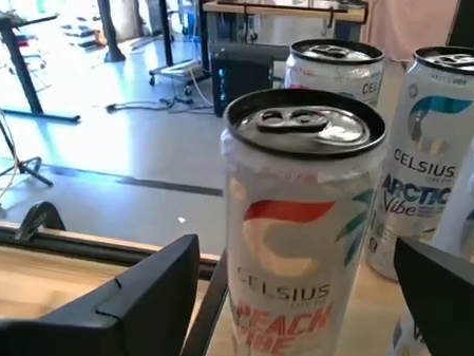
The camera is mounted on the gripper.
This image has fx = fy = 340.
The horizontal and vertical correction to target the peach can @ (300,211) is 0.1 inches to the left and 0.4 inches up.
